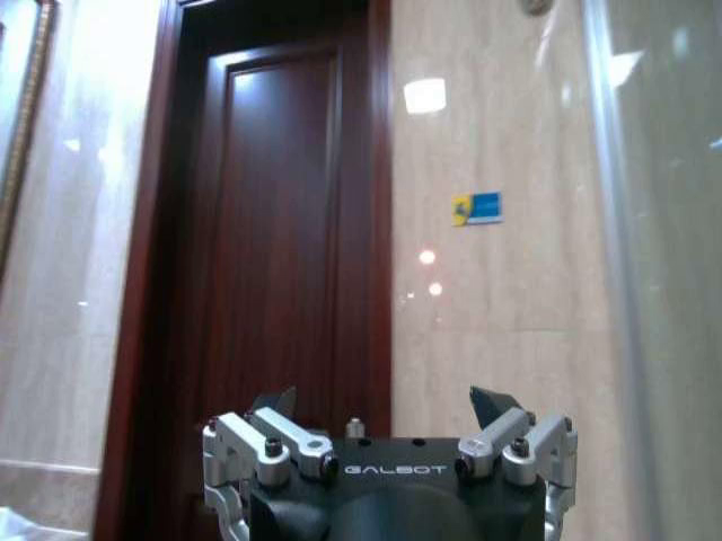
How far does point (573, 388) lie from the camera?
31.23 inches

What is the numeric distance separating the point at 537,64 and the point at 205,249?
1034 millimetres

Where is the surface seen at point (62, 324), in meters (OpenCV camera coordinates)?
(-0.922, 0.116, 1.097)

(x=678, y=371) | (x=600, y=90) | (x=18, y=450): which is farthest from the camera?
(x=18, y=450)

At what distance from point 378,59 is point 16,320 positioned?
4.088 feet

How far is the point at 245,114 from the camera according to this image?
122.4 centimetres

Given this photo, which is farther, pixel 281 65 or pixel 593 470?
pixel 281 65

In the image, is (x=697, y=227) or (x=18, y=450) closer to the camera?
(x=697, y=227)

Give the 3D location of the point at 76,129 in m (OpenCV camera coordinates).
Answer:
(-0.990, -0.364, 1.235)

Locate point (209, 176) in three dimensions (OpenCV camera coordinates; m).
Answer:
(-0.523, -0.238, 1.207)

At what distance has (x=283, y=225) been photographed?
3.675 feet

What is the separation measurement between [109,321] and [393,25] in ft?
3.436

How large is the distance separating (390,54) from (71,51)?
3.784 ft

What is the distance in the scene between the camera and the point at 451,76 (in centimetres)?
99.9

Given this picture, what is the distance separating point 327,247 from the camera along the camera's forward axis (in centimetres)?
107.3

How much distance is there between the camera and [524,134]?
36.57 inches

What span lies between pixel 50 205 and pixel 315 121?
897mm

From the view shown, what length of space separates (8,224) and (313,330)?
93.4 cm

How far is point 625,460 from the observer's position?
0.732 m

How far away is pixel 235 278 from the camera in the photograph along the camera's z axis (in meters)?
1.121

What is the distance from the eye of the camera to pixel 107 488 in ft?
3.130

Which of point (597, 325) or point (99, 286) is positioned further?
point (99, 286)

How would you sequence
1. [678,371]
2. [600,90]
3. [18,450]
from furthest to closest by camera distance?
1. [18,450]
2. [600,90]
3. [678,371]
